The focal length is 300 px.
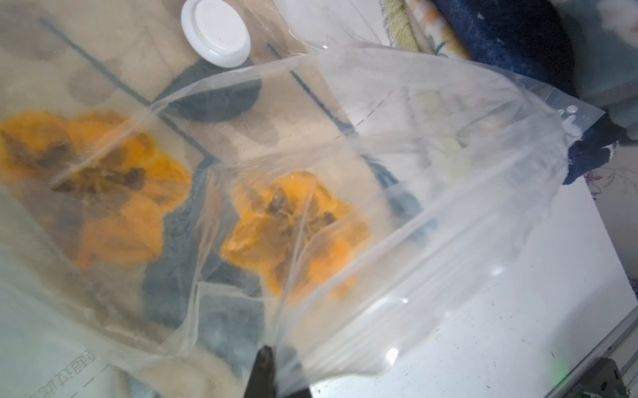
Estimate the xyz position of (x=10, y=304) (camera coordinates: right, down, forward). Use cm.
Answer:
(-17.7, 5.7, 15.0)

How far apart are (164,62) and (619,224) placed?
741 mm

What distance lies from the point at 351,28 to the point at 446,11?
9.9 centimetres

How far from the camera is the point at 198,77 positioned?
0.210 meters

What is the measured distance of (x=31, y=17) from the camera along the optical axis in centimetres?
16.2

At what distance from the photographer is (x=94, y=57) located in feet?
0.582

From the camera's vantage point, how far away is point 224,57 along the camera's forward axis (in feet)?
0.715

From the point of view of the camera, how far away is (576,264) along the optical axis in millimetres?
471

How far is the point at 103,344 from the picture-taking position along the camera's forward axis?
16.7 centimetres

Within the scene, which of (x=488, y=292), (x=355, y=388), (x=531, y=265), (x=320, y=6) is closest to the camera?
(x=355, y=388)

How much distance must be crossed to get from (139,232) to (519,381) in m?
0.409

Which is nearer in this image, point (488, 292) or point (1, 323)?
point (1, 323)

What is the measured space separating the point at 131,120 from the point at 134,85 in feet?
0.080

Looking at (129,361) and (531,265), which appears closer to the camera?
(129,361)

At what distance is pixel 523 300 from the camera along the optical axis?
394 millimetres

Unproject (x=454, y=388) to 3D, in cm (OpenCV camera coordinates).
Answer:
(12.8, 17.0, 31.0)

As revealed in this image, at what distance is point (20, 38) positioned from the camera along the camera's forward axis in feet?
0.517
